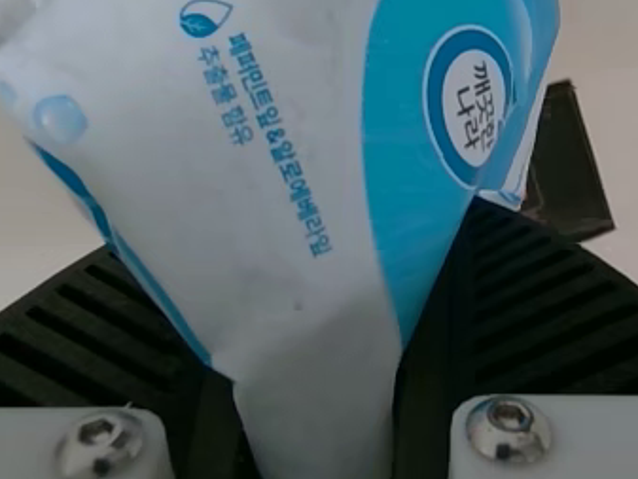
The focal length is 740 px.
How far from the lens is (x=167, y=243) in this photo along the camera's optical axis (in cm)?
8.4

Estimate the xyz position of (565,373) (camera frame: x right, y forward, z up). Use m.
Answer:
(0.027, 0.081, -0.015)

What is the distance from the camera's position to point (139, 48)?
3.08 inches

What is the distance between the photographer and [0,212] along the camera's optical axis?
0.255m

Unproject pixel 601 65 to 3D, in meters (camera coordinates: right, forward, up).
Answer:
(0.104, 0.259, 0.064)

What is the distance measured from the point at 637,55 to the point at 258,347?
22.8 cm

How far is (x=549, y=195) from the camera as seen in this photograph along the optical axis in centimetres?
26.3

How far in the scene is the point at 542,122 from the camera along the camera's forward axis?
26.0cm

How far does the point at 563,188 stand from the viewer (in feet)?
0.863

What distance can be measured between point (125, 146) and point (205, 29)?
0.59 inches

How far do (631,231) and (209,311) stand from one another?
22.2 cm

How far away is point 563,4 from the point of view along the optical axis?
0.255 m

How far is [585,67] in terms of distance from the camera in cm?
25.9

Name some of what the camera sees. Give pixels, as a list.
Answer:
- wet wipes pack [279, 67]

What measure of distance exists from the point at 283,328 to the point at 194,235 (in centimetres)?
1.4
